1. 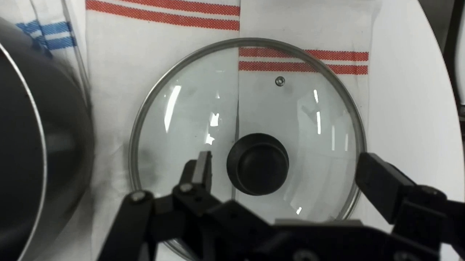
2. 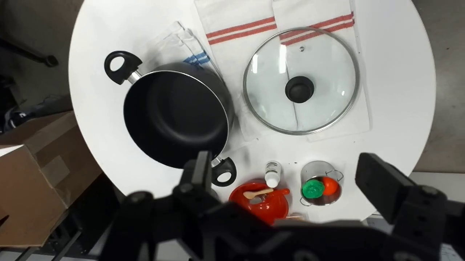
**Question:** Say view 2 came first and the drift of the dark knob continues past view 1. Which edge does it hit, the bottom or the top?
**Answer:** the bottom

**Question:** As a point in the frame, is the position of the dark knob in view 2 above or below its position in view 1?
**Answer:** above

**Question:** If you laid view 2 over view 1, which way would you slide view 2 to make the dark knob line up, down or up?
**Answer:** down

